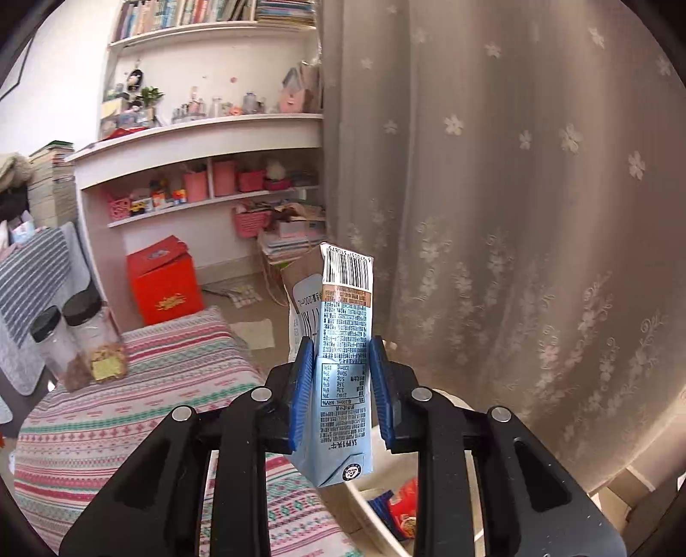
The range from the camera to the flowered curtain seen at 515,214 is 41.0 cm.
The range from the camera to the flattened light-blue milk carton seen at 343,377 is 11.6 cm.
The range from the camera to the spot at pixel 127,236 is 96.3 cm.
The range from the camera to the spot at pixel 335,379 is 11.4 cm.
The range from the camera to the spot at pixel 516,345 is 36.5 cm.
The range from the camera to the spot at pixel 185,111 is 80.9 cm.
